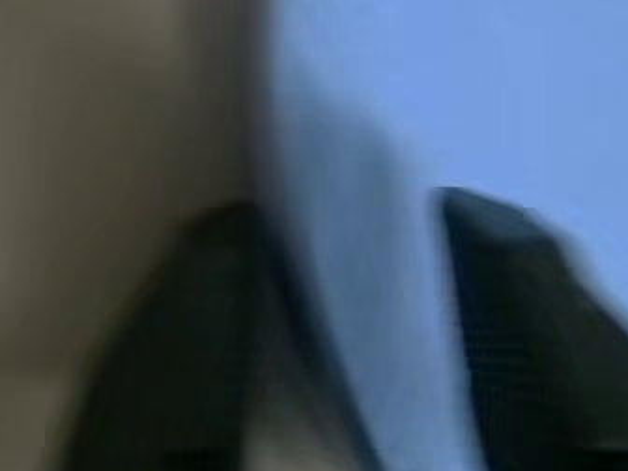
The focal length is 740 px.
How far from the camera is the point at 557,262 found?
0.080m

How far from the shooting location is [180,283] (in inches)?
2.91

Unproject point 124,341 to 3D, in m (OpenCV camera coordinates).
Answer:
(-0.018, 0.010, 0.069)

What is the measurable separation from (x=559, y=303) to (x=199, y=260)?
3.7 centimetres

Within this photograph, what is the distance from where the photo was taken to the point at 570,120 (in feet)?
0.496

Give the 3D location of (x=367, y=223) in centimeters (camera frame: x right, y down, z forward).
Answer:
(0.8, -0.2, 10.7)

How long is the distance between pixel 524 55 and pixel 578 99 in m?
0.019

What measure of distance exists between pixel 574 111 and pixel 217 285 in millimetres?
105

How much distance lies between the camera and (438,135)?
0.125 meters

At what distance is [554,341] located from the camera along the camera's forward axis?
7.3 centimetres

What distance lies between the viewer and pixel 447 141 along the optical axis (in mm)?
126

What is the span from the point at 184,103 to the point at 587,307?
0.070 metres

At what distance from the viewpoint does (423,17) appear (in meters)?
0.126

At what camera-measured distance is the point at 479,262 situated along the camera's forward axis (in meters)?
0.083

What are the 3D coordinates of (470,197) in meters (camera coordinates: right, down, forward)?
(0.019, -0.005, 0.091)

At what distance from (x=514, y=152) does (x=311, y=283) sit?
0.064 meters

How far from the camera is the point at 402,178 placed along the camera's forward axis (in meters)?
0.117

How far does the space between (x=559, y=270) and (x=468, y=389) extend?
0.017 metres
